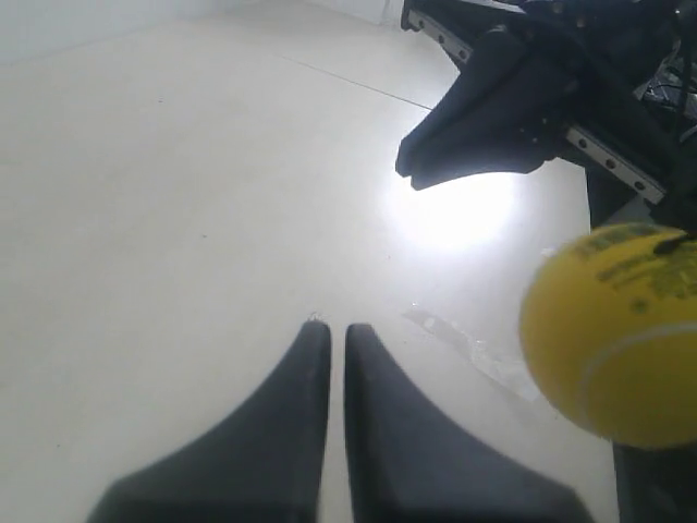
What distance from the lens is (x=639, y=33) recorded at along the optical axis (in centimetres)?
22.8

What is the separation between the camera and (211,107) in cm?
66.7

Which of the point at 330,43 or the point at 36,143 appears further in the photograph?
the point at 330,43

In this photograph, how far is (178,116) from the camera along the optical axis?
2.062 ft

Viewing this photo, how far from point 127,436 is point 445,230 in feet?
1.16

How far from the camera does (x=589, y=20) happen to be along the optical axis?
0.23 metres

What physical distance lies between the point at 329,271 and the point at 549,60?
267mm

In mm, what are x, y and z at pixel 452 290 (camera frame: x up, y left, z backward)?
(-46, -93, -469)

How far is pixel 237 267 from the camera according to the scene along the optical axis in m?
0.43

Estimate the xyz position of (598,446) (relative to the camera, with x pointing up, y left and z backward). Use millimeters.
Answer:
(-141, -170, -366)

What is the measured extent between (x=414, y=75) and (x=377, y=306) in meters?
0.63

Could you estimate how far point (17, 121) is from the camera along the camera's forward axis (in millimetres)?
544

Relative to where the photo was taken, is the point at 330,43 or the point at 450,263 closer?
the point at 450,263

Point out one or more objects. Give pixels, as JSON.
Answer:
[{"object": "ball", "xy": [614, 332]}, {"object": "dark wedge", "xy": [289, 436]}]

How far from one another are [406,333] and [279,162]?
265mm

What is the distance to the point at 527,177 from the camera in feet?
2.29

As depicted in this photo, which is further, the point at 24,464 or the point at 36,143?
the point at 36,143

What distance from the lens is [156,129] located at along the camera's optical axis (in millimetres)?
593
